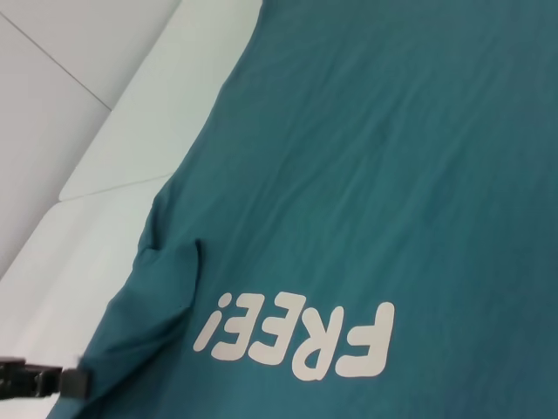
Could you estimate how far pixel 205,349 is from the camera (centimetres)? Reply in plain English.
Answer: In camera coordinates, pixel 205,349 has a depth of 41.0 centimeters.
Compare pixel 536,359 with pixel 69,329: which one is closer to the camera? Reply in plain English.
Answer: The nearer to the camera, of pixel 536,359 and pixel 69,329, is pixel 536,359.
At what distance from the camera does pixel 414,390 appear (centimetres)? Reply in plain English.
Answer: The distance between the lens and pixel 414,390 is 28.2 centimeters.
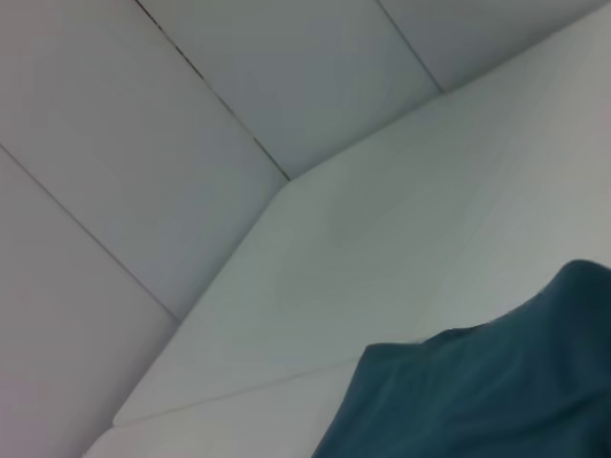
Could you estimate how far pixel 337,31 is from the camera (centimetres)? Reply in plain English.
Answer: In camera coordinates, pixel 337,31 has a depth of 110.8 centimeters.
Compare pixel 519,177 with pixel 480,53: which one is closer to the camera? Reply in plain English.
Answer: The nearer to the camera, of pixel 519,177 and pixel 480,53, is pixel 519,177.
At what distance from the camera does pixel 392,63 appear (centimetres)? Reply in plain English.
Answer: The distance between the lens and pixel 392,63 is 110.2 centimeters.
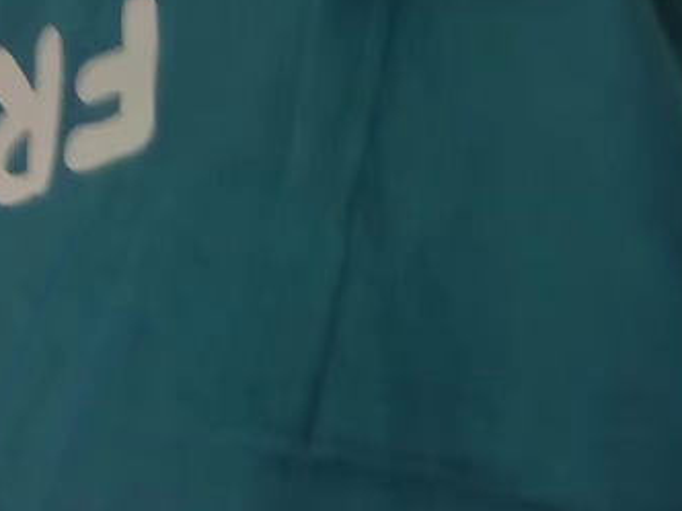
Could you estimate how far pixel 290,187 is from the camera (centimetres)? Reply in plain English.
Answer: In camera coordinates, pixel 290,187 has a depth of 29.8 centimeters.
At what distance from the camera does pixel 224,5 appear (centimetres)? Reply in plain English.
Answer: The distance between the lens and pixel 224,5 is 32.3 centimeters.
